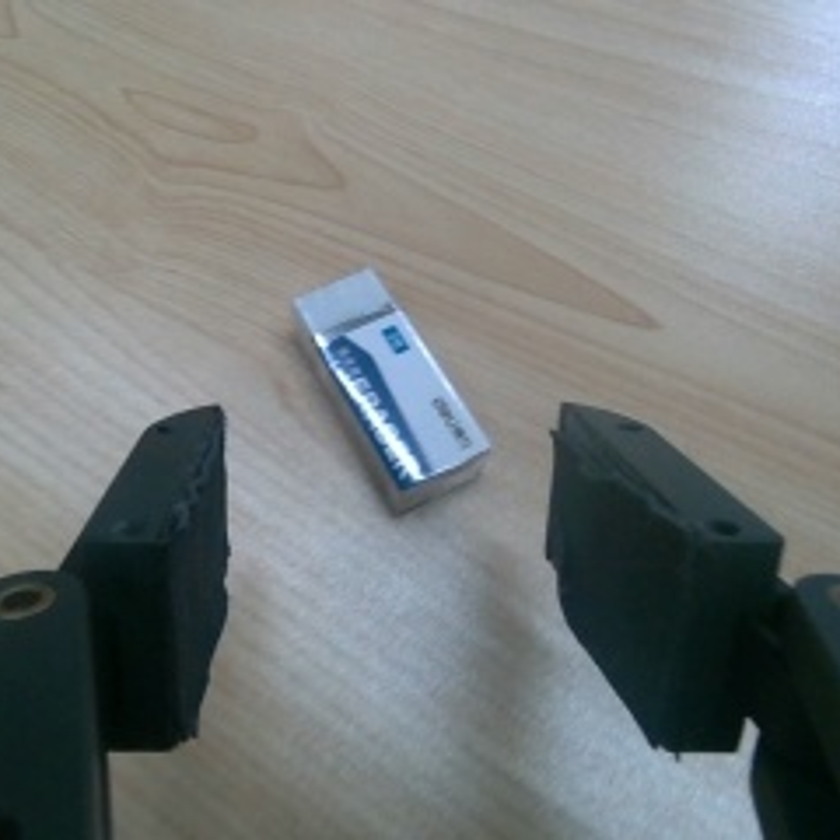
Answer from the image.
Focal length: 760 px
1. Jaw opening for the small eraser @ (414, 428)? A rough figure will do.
Probably around 2 cm.
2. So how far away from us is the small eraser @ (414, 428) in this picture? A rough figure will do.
I'd say 13 cm.
